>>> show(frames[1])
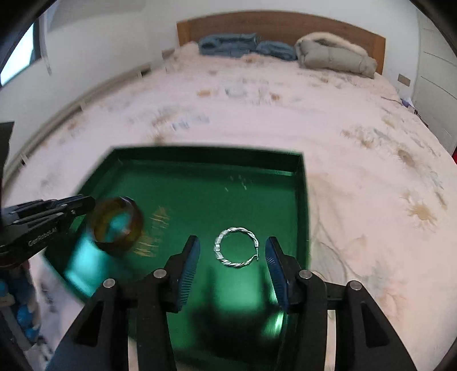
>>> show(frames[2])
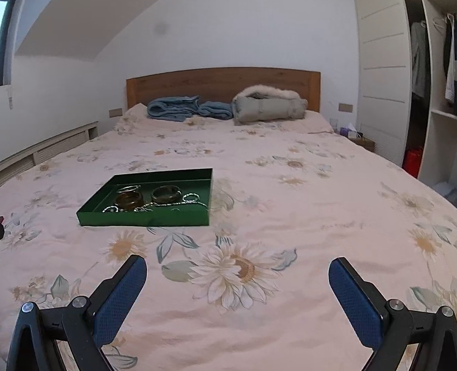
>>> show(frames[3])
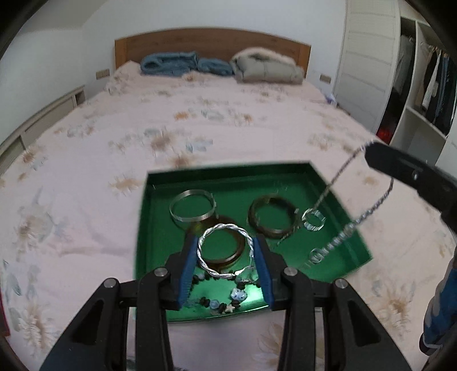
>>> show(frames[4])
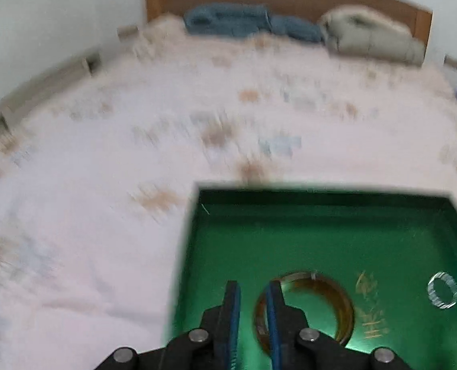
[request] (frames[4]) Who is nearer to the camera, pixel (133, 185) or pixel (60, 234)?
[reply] Pixel (60, 234).
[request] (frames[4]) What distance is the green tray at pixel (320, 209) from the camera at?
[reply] 241 mm.
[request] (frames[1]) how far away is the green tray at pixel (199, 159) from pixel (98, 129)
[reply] 470 mm.
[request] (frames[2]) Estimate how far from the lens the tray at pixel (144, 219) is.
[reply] 386 mm.
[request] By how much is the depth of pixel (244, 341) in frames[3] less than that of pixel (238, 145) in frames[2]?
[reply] 819 mm.
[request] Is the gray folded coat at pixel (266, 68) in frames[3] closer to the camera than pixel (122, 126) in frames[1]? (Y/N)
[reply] N.
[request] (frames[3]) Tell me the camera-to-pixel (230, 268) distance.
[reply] 193 mm.
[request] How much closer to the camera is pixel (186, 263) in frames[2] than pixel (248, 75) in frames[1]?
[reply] 310 mm.
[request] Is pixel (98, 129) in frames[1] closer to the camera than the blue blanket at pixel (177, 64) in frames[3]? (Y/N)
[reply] Y.
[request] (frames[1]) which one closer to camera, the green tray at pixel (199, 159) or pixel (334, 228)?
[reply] Pixel (334, 228).
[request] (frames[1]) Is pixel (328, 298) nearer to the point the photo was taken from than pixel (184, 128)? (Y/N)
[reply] Y.
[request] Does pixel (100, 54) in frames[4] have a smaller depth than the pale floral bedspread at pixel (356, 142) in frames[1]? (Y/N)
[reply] N.
